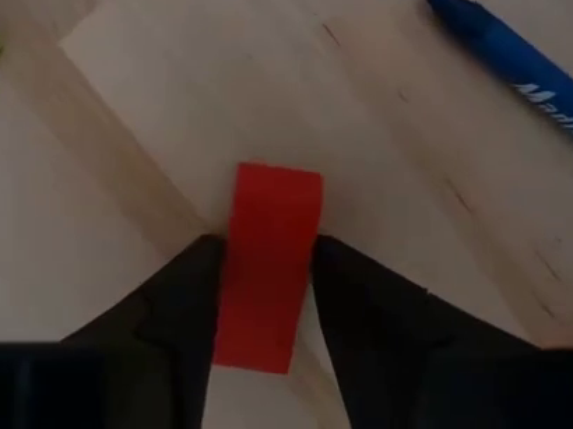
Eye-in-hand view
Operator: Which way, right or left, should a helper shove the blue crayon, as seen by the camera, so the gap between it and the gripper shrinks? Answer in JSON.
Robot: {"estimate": "left"}
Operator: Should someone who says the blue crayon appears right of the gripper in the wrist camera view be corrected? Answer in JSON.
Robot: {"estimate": "no"}
